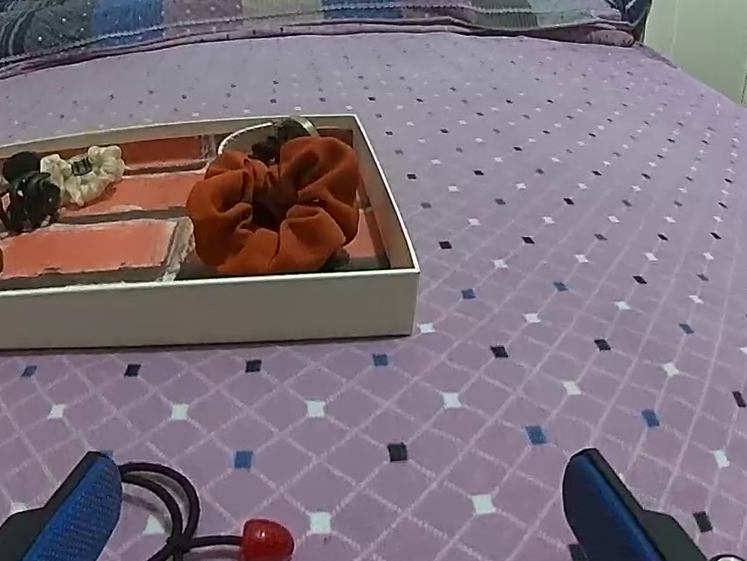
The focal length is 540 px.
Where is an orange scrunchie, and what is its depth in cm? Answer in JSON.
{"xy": [281, 209], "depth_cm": 28.1}
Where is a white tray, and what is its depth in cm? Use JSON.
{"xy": [128, 318], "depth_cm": 22.2}
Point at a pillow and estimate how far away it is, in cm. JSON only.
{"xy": [207, 3], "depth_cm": 96.2}
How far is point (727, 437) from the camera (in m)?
0.174
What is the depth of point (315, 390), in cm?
21.0
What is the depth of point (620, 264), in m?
0.288
